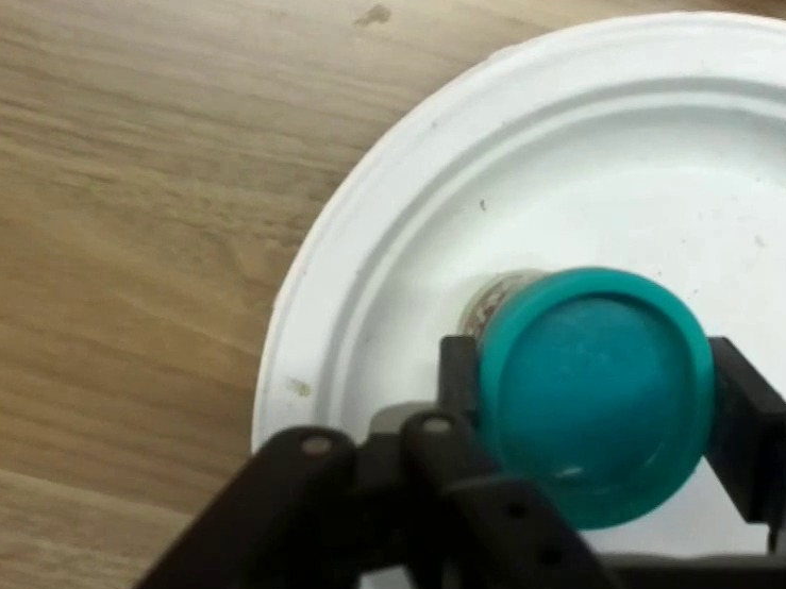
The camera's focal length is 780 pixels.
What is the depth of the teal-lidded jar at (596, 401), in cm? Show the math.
Actual size ≈ 5.0 cm
Edge pixels: (573, 269), (618, 523)
Size in the image = sqrt((618 - 573)^2 + (523 - 269)^2) = 258 px
Distance = focal length * actual size / size in the image = 780 * 5.0 / 258 = 15.1 cm
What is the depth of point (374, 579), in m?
0.20
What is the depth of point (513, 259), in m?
0.21
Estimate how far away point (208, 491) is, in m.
0.21
